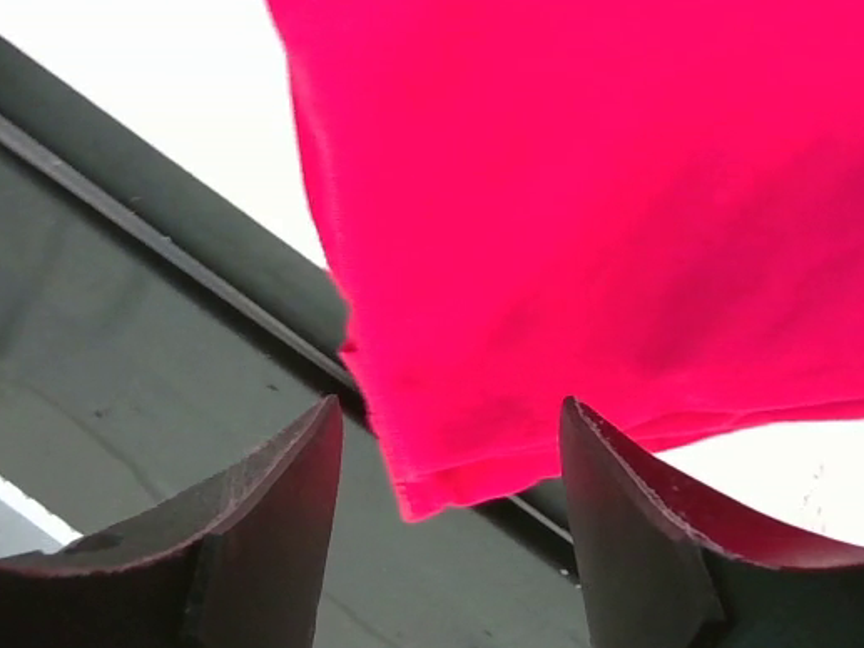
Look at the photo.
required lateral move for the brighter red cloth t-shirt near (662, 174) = Right
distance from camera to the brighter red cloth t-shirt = 0.16 metres
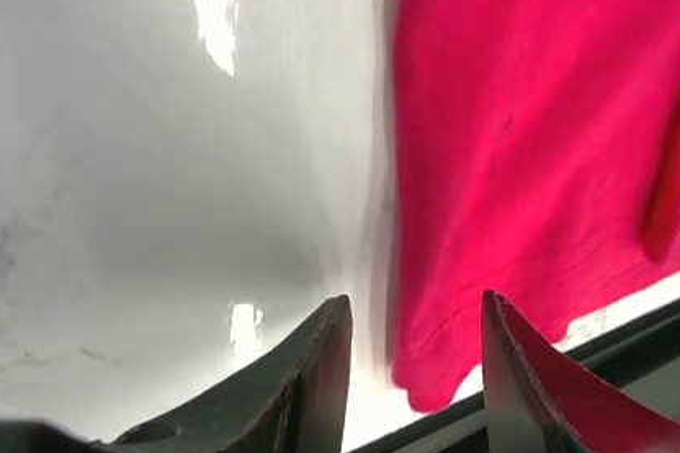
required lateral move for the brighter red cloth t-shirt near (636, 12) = Right
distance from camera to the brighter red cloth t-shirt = 0.17 metres
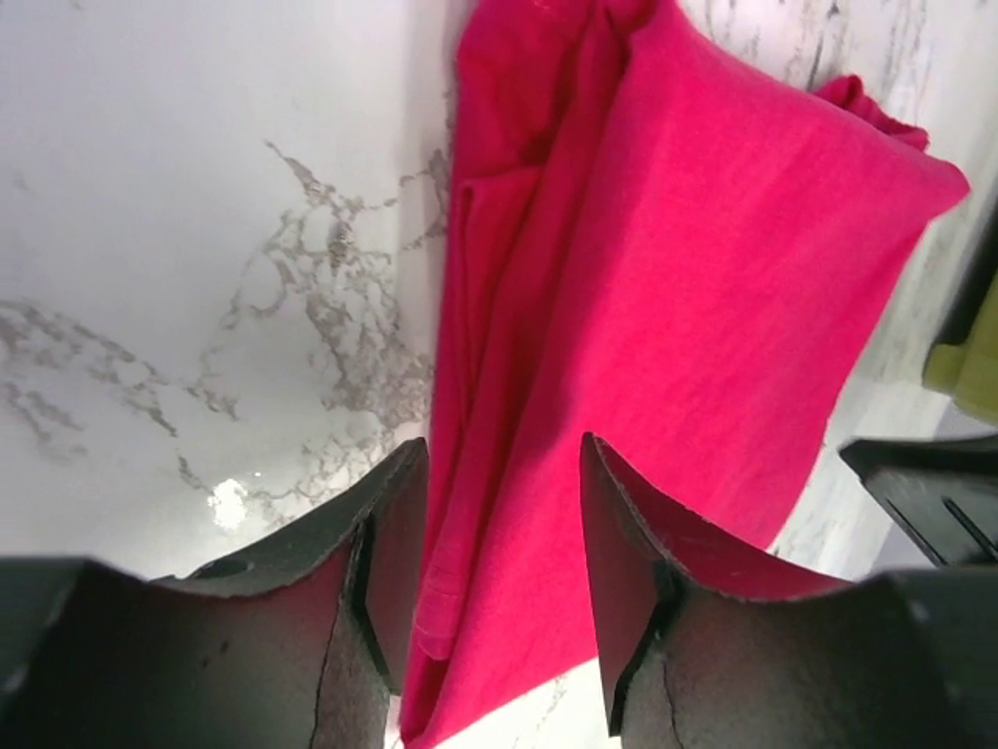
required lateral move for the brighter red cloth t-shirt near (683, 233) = Right
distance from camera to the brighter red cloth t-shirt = 0.16 metres
